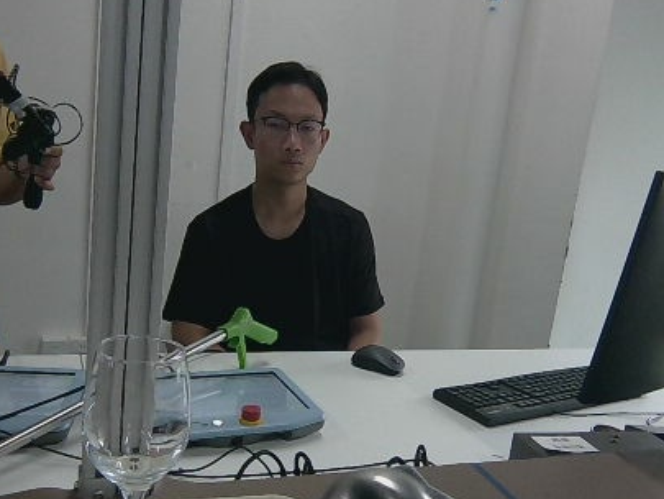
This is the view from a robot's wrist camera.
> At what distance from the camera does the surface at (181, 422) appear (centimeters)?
54.2 centimeters.
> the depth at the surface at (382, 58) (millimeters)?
2805 millimeters.
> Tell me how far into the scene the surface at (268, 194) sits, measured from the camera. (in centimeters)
176.4 centimeters.
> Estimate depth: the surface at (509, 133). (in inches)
104.6 inches.
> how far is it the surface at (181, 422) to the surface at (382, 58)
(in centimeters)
242.2 centimeters.
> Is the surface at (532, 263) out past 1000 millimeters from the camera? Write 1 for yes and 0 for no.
1
